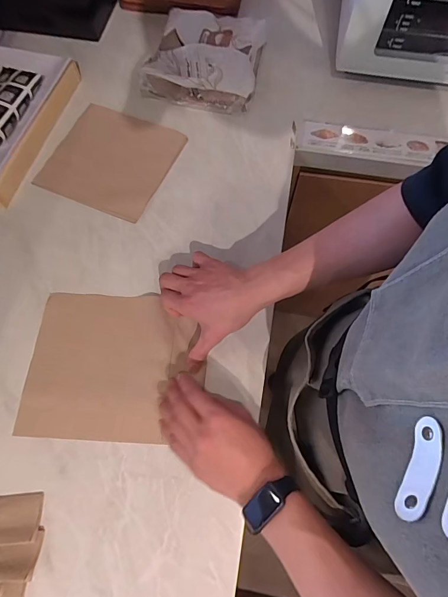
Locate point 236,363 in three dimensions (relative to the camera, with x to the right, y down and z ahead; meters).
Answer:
(0.018, 0.091, 0.495)

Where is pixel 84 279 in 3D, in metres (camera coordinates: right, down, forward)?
(-0.214, -0.029, 0.545)

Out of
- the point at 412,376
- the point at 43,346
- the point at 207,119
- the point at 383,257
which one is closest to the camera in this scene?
the point at 412,376

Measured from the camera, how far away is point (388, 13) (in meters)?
0.594

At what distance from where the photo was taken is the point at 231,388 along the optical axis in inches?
19.21

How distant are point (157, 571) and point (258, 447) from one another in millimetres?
195

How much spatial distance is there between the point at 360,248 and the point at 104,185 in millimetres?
439

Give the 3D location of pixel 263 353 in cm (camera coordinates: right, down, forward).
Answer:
(5.6, 7.6, 49.5)

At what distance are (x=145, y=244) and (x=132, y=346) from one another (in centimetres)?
16.6

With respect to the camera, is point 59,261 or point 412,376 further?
point 59,261

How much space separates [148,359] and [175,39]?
55.6cm

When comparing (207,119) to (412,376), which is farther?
(207,119)

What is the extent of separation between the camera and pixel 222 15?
27.99 inches

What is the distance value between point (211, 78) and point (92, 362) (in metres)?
0.534

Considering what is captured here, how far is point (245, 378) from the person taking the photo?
0.490 meters

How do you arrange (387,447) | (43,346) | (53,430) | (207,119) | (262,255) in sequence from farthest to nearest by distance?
(207,119) > (262,255) > (43,346) > (53,430) > (387,447)

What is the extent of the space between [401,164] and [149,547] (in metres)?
0.697

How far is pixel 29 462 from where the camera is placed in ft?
1.469

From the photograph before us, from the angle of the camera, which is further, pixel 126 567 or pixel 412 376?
pixel 126 567

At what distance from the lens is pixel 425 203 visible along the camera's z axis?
35.3cm

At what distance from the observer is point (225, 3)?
2.311ft

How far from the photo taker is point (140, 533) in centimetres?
41.9

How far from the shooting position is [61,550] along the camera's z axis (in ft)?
1.344
